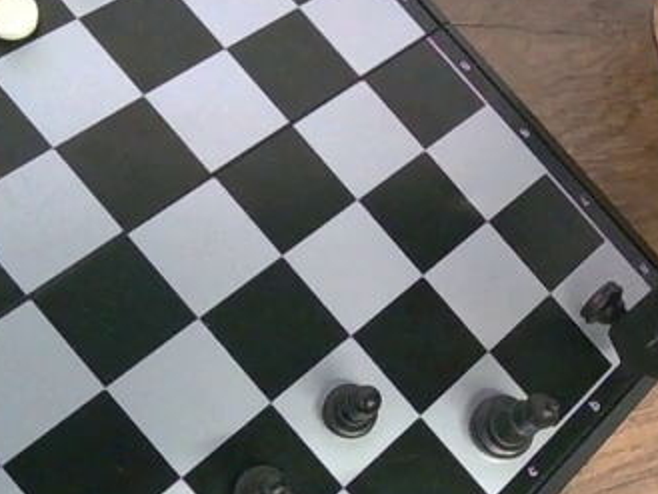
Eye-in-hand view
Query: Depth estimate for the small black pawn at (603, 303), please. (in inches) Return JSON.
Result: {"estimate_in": 9.8}
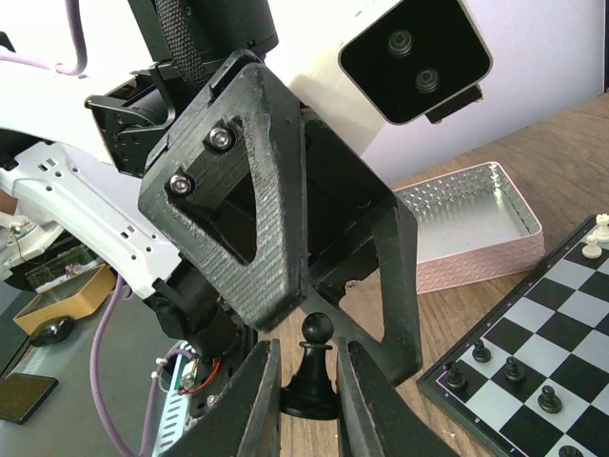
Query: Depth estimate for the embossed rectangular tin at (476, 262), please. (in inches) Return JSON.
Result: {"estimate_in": 16.3}
